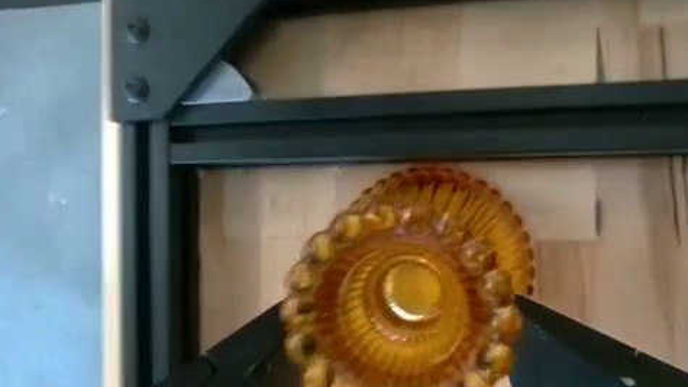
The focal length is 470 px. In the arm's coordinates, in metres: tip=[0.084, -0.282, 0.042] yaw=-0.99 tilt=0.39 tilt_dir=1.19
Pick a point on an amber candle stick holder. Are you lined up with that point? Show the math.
Amber candle stick holder: at (406, 296)
Where the gripper would land: (413, 310)
Offset right in the image ≈ 0.001 m
Offset up in the image ≈ 0.007 m
Image right, in the arm's axes = (cos(yaw), sin(yaw)) = (cos(-0.99), sin(-0.99)) = (0.549, -0.836)
Image up, in the arm's axes = (-sin(yaw), cos(yaw)) = (0.836, 0.549)
Move = offset right × image right + offset up × image up = 0.001 × (0.549, -0.836) + 0.007 × (0.836, 0.549) = (0.006, 0.003) m
New position = tip + move = (0.084, -0.282) + (0.006, 0.003) = (0.090, -0.279) m
Length of the move = √(0.006² + 0.003²) = 0.007 m
Lined up (within 0.02 m)? 0.007 < 0.02, so yes
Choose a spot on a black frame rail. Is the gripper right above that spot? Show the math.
Black frame rail: at (477, 115)
Where the gripper would land: (413, 310)
Offset right in the image ≈ 0.013 m
Offset up in the image ≈ 0.053 m
Image right, in the arm's axes = (cos(yaw), sin(yaw)) = (cos(-0.99), sin(-0.99)) = (0.549, -0.836)
Image up, in the arm's axes = (-sin(yaw), cos(yaw)) = (0.836, 0.549)
Move = offset right × image right + offset up × image up = 0.013 × (0.549, -0.836) + 0.053 × (0.836, 0.549) = (0.051, 0.018) m
New position = tip + move = (0.084, -0.282) + (0.051, 0.018) = (0.135, -0.264) m
Length of the move = √(0.051² + 0.018²) = 0.054 m
Lined up (within 0.02 m)? 0.054 ≥ 0.02, so no
